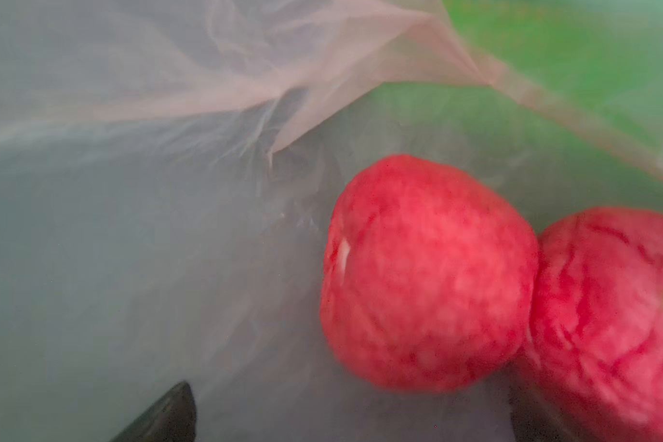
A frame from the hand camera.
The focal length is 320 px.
Q1. Tell me whether the hand should shift up or down, as the wrist camera sees it, to point at the red apple seen at (662, 347).
A) up B) down
A1. A) up

Q2. The red apple seen at (662, 347) is to the right of the end effector, true?
A) No B) Yes
A2. B) Yes

Q3. Give the depth of the red apple seen at (662, 347) relative to the camera.
A) 391 mm B) 85 mm C) 183 mm D) 836 mm
A3. B) 85 mm

